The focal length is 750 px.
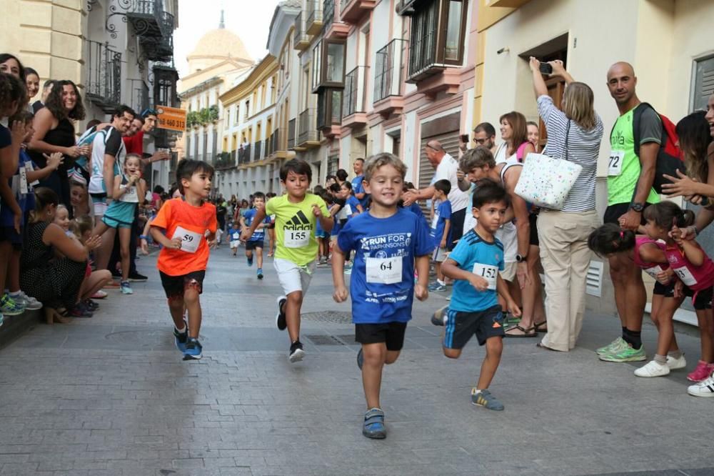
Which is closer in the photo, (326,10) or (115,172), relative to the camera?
(115,172)

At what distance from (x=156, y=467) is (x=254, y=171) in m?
48.7

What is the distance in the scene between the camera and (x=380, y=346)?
4.36 m

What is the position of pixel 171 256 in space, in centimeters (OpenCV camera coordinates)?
(-149, 15, 603)

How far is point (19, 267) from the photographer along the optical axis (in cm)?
678

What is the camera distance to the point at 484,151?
6.55 metres

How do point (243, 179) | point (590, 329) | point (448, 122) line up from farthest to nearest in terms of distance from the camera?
point (243, 179), point (448, 122), point (590, 329)

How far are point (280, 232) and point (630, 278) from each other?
9.45 ft

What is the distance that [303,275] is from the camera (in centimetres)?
629

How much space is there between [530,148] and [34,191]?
4733mm

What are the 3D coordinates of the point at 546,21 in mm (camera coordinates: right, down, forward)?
(2801, -3192, 11055)

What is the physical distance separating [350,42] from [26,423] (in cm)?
2332

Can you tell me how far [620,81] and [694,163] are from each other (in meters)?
1.02

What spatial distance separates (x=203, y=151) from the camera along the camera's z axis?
7125 centimetres

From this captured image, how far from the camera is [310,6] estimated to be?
33.6 meters

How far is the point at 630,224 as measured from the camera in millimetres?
5695

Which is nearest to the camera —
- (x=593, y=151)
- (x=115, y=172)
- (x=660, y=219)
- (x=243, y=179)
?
(x=660, y=219)

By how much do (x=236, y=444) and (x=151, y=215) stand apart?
17811 mm

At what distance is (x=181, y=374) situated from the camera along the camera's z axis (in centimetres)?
539

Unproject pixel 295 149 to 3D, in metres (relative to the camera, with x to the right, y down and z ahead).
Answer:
(-2.80, -4.08, 34.31)

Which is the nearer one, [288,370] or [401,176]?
[401,176]

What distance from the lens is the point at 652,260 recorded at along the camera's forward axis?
5551 mm

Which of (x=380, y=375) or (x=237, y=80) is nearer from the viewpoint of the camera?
(x=380, y=375)
